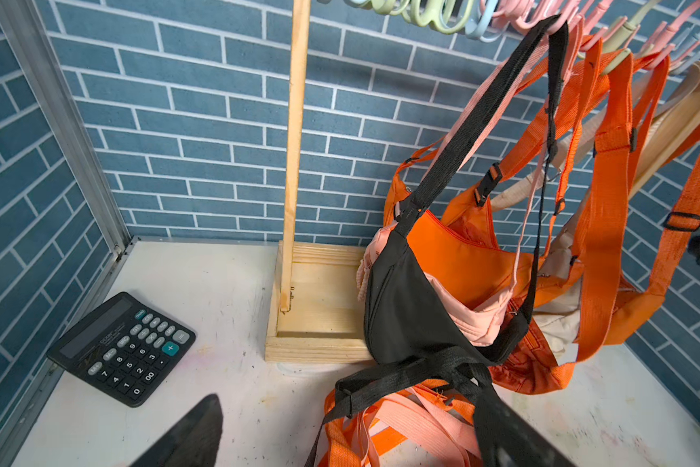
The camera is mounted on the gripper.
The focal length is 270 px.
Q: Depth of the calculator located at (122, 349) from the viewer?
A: It's 16.0 inches away.
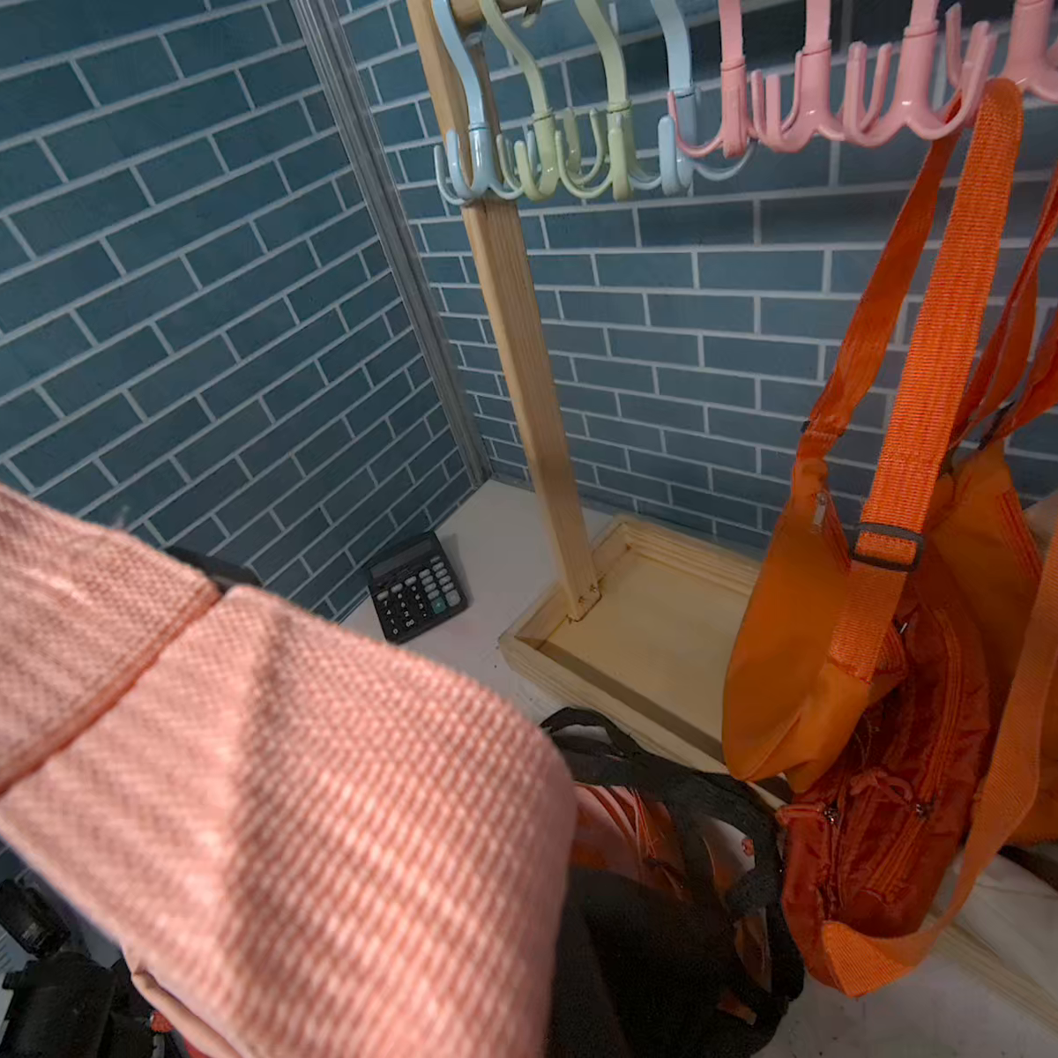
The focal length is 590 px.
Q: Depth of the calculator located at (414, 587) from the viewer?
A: It's 32.5 inches away.
